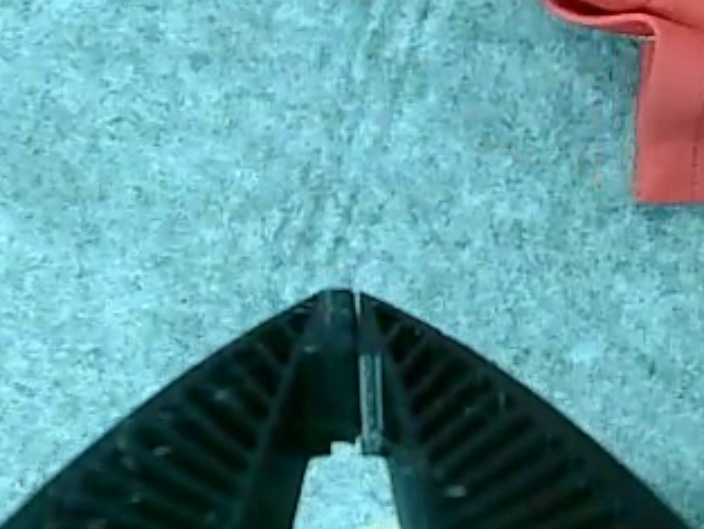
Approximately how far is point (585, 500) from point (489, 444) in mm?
12

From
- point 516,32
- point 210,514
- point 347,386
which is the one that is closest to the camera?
point 210,514

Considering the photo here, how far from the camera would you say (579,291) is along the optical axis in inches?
8.83

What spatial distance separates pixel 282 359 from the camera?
0.402ft

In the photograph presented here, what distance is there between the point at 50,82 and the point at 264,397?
14.1 cm

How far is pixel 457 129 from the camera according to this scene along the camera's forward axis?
0.219 m

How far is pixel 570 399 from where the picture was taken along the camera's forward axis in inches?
9.08

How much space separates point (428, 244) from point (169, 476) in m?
0.133

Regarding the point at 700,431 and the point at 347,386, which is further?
the point at 700,431

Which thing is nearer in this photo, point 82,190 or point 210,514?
point 210,514

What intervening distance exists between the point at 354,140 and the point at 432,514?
0.137m

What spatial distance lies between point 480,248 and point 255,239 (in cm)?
5.1

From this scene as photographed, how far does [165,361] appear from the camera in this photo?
244mm

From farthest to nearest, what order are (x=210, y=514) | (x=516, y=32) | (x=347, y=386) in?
(x=516, y=32)
(x=347, y=386)
(x=210, y=514)

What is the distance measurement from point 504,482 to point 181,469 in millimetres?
31

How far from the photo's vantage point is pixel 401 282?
0.753 feet

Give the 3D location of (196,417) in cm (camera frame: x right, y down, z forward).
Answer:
(-1.6, 1.6, 10.9)

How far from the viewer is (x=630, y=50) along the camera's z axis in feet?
0.687

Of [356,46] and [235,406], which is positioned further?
[356,46]

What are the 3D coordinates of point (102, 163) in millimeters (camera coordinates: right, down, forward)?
(-56, -23, 233)

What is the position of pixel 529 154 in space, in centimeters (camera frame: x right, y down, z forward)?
(3.8, -2.4, 21.8)

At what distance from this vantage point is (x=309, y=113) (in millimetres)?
223

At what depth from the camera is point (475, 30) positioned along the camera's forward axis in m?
0.213
